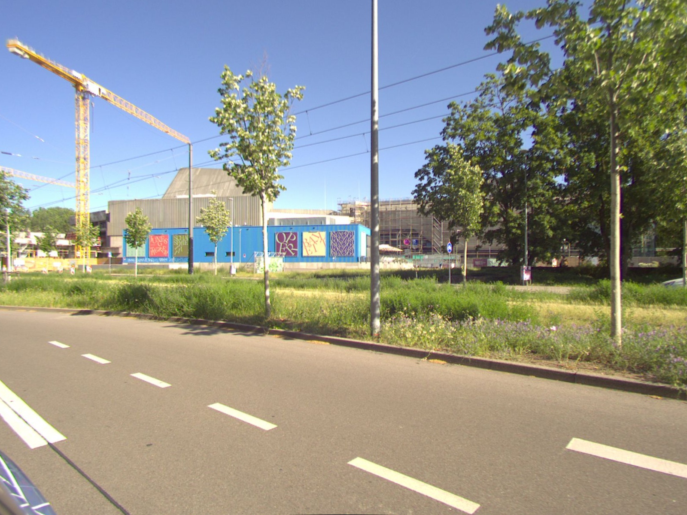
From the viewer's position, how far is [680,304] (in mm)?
11317

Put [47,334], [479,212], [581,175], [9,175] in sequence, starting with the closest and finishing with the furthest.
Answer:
[47,334] < [479,212] < [9,175] < [581,175]

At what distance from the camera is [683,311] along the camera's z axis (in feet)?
34.3

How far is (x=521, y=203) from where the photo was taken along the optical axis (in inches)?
1104

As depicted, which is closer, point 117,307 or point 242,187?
point 242,187

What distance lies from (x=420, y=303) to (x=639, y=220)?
97.9 ft

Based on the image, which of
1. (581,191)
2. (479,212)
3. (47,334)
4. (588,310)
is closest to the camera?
(47,334)

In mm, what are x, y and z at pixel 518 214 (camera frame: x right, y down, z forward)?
(11684, -2764, 28488)

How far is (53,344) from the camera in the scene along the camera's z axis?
8.24m

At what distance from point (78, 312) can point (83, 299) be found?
11.0ft

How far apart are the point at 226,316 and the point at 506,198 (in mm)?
23753

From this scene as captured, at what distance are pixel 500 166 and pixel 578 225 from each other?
734cm

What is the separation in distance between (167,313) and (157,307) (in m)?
2.30

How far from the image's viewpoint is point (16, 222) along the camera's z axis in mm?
21050

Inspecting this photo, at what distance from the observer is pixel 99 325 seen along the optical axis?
428 inches

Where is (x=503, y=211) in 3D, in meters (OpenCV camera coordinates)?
(10.92, -3.06, 29.08)

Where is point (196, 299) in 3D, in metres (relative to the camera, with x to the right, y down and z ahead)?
(-3.82, 1.07, 11.11)

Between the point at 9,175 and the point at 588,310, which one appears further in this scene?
the point at 9,175

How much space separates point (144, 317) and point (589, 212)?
3294 centimetres

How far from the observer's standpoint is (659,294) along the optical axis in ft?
40.9

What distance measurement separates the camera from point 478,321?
25.1ft

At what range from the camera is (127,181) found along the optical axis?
1111 inches

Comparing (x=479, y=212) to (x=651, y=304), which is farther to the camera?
(x=479, y=212)
